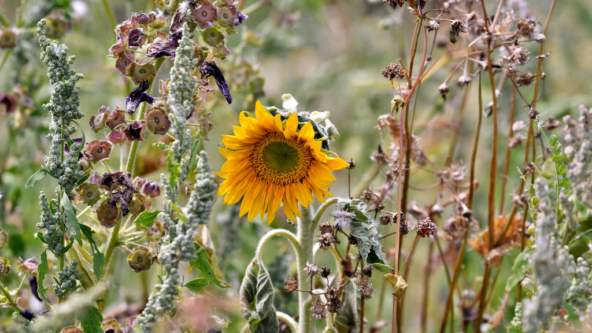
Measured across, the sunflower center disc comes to 5.2 cm.
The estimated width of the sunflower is 10.8 cm.
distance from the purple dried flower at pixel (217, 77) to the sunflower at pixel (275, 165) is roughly 9.6 cm
